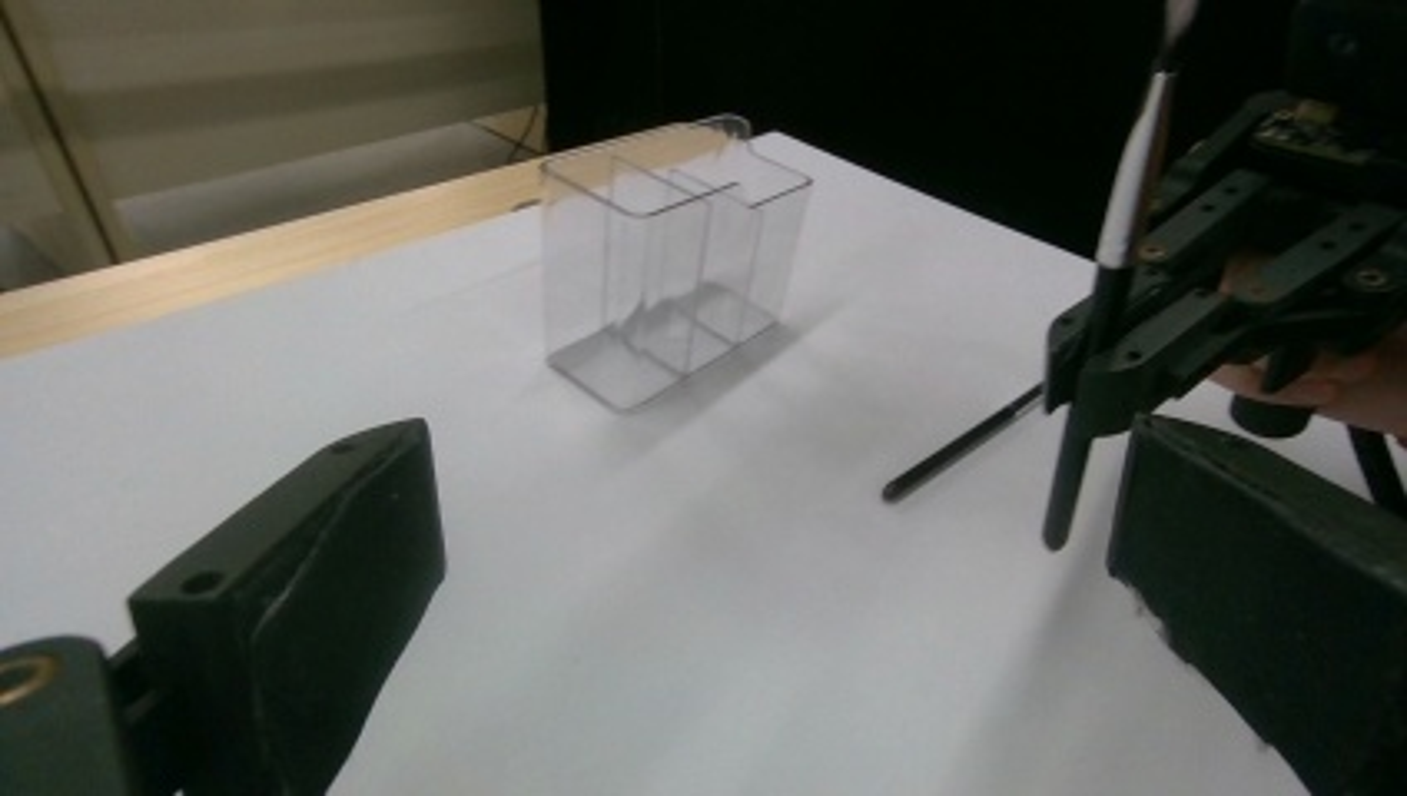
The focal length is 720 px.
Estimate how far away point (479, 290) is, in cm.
39.6
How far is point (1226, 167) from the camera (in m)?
0.206
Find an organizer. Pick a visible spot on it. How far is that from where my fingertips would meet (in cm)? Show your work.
Where the fingertips would meet: pixel (765, 446), depth ≈ 11.4 cm
Organizer: pixel (695, 273), depth ≈ 31.6 cm
Forward = object depth - fingertip depth = 31.6 - 11.4 = 20.2 cm
Right of the fingertips ≈ -1.4 cm
Down from the fingertips ≈ -6.3 cm
Distance = √(forward² + right² + down²) = √(20.2² + (-1.4)² + (-6.3)²) = 21.2 cm
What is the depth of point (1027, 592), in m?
0.284
